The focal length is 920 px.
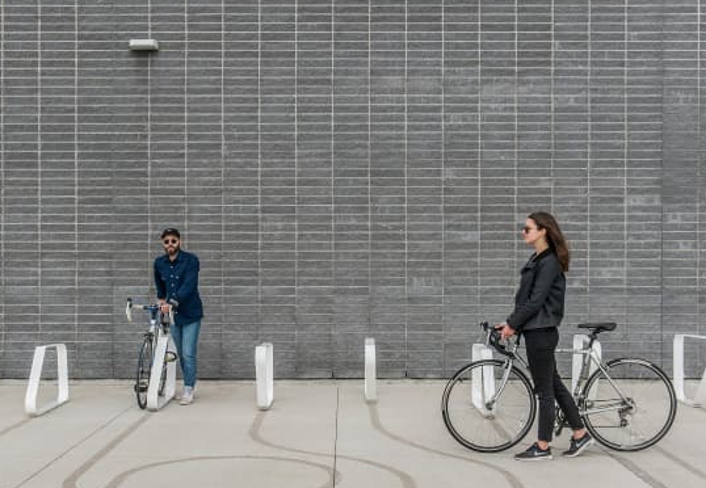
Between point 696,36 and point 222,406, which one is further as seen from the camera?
point 696,36

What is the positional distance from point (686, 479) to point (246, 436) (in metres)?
3.55

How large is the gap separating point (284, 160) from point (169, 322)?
2.59 metres

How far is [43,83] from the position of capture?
1110 cm

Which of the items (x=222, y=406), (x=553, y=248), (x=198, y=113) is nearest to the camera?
(x=553, y=248)

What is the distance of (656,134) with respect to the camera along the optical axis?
11.2 m

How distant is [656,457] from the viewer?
23.7 ft

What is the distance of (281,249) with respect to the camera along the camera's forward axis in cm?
1111

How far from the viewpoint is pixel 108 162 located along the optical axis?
437 inches

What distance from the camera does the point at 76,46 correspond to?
11.1 metres

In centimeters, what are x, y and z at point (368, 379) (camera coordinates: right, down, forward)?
(16, 141, 956)

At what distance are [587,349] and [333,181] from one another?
4441 mm

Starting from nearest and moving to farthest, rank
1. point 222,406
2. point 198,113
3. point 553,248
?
point 553,248 → point 222,406 → point 198,113

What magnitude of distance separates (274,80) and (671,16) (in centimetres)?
490

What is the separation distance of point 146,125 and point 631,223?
6024 mm

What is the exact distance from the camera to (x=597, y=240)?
11201mm

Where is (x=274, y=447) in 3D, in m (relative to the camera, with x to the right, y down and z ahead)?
(-0.63, 1.66, 7.46)

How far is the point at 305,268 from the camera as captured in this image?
11111mm

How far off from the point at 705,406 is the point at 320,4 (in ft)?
20.7

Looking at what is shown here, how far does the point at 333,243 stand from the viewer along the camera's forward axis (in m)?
11.1

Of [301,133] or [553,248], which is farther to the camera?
[301,133]

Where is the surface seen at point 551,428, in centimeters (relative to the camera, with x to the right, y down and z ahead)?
(154, 143, 716)

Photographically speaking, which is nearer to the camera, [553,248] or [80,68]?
[553,248]
